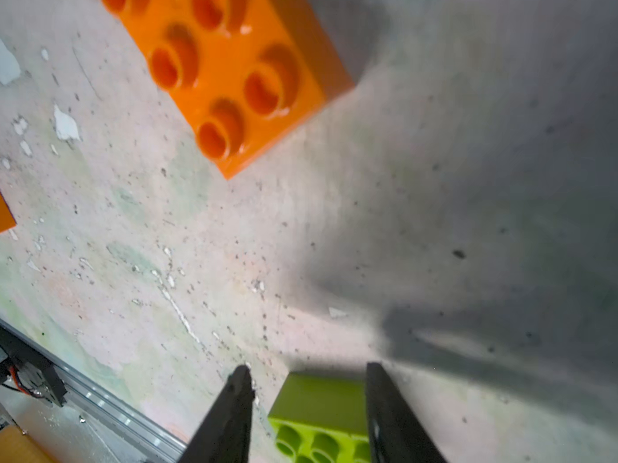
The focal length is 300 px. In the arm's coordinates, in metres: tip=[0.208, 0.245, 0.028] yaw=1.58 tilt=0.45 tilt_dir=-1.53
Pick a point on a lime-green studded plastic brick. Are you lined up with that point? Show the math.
Lime-green studded plastic brick: at (318, 419)
Going straight down, the gripper lands at: (322, 333)
Offset right in the image ≈ 0.006 m
Offset up in the image ≈ -0.019 m
Image right, in the arm's axes = (cos(yaw), sin(yaw)) = (cos(1.58), sin(1.58)) = (-0.009, 1.000)
Image up, in the arm's axes = (-sin(yaw), cos(yaw)) = (-1.000, -0.009)
Move = offset right × image right + offset up × image up = 0.006 × (-0.009, 1.000) + (-0.019) × (-1.000, -0.009) = (0.019, 0.006) m
Target = tip + move = (0.208, 0.245) + (0.019, 0.006) = (0.227, 0.251) m
Distance to move = √(0.019² + 0.006²) = 0.01992 m
Lined up (within 0.02 m)? 0.01992 < 0.02, so yes
